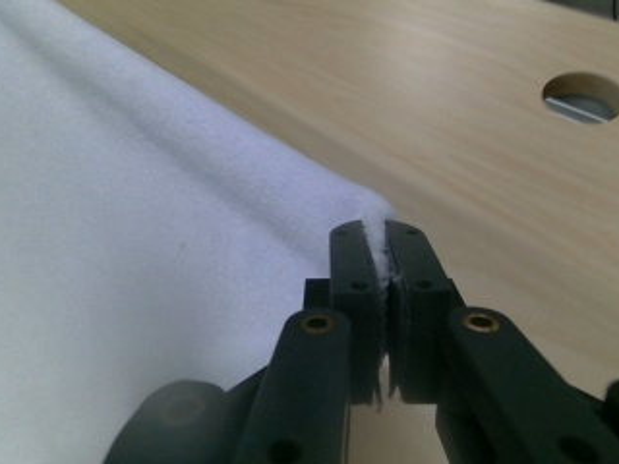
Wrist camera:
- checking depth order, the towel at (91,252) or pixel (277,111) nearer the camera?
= towel at (91,252)
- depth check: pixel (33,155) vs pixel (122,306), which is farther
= pixel (33,155)
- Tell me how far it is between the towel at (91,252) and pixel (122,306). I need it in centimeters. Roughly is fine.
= 4
